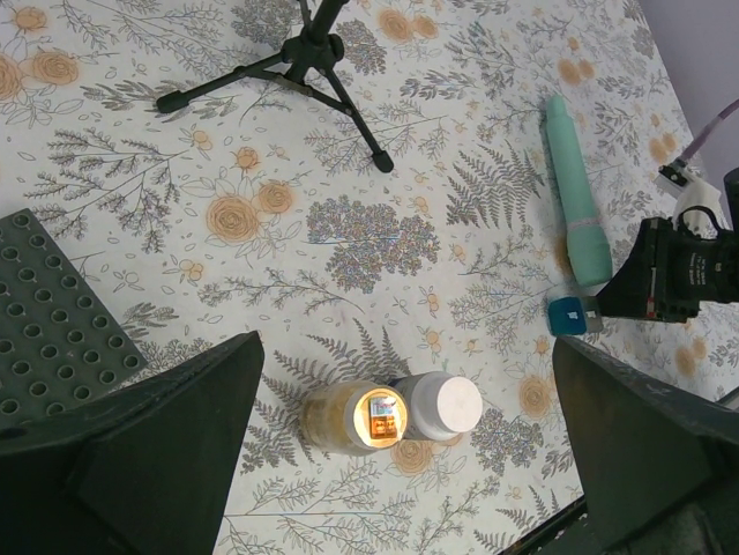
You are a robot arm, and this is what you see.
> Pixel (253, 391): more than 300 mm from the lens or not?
no
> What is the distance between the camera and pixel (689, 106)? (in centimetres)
76.9
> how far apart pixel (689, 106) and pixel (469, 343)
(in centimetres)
62.9
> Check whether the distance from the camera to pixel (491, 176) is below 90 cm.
yes
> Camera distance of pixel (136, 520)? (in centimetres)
8.6
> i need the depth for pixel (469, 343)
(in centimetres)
46.5
